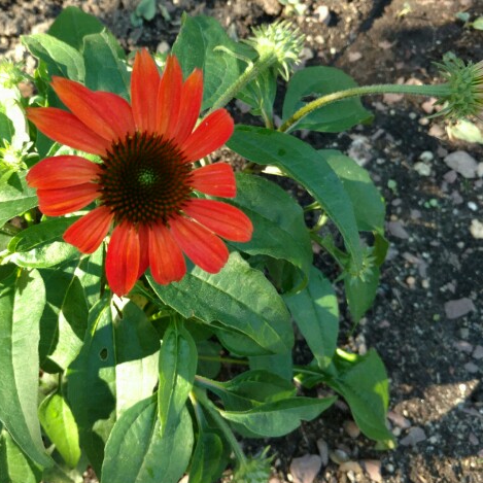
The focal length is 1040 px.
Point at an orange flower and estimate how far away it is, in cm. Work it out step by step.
Position in the image: (140, 175)
Endpoints: (70, 80), (210, 272)
Size in the image = √((210 - 70)² + (272 - 80)²) = 238 px
True size ≈ 9.5 cm
Distance from the camera = focal length × true size / size in the image = 1040 × 9.5 / 238 = 41.5 cm
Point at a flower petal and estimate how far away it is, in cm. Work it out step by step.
Position in the image: (96, 108)
Endpoints: (52, 81), (134, 131)
Size in the image = √((134 - 52)² + (131 - 81)²) = 96 px
True size ≈ 3.7 cm
Distance from the camera = focal length × true size / size in the image = 1040 × 3.7 / 96 = 40.1 cm
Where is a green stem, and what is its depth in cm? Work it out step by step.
Position in the image: (363, 92)
Endpoints: (278, 129), (447, 83)
Size in the image = √((447 - 278)² + (129 - 83)²) = 175 px
True size ≈ 7.0 cm
Distance from the camera = focal length × true size / size in the image = 1040 × 7.0 / 175 = 41.6 cm
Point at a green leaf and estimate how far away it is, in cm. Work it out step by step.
Position in the image: (13, 357)
Endpoints: (7, 287), (36, 462)
Size in the image = √((36 - 7)² + (462 - 287)²) = 177 px
True size ≈ 7.3 cm
Distance from the camera = focal length × true size / size in the image = 1040 × 7.3 / 177 = 42.9 cm
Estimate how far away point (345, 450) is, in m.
0.572
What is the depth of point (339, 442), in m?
0.574
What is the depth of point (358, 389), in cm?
55.0
